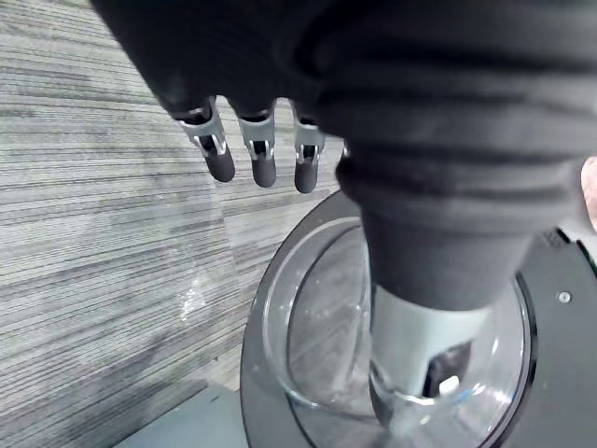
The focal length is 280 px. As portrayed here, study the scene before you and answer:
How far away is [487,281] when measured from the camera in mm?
63

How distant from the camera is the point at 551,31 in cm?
3.6

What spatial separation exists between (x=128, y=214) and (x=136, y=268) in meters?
0.101

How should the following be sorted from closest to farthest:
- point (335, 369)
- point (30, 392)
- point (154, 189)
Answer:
point (335, 369) → point (30, 392) → point (154, 189)

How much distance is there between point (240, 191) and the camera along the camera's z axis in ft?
2.289

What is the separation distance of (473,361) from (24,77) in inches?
27.53

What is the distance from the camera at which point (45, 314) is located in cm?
43.6

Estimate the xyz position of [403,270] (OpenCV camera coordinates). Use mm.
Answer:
(23, 9, 66)

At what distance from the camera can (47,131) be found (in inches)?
17.63

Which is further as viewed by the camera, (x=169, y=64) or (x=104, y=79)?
(x=104, y=79)

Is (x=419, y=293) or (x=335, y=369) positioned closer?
(x=419, y=293)

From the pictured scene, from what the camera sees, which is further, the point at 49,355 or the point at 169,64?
the point at 49,355

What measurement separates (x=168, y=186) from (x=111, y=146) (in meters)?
0.114

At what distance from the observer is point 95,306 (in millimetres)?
481

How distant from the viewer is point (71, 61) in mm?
472

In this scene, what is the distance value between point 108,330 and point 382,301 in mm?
573

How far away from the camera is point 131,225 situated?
0.526 metres

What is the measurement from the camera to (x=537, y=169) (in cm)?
4.7

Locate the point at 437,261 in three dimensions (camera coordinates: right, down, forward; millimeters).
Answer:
(29, 7, 62)

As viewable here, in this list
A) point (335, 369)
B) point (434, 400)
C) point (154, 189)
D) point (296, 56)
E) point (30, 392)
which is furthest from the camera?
point (154, 189)

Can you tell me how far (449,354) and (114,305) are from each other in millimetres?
575

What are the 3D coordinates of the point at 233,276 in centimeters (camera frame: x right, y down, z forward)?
(-17.1, 10.7, 67.3)

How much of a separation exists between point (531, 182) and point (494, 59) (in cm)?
2.2
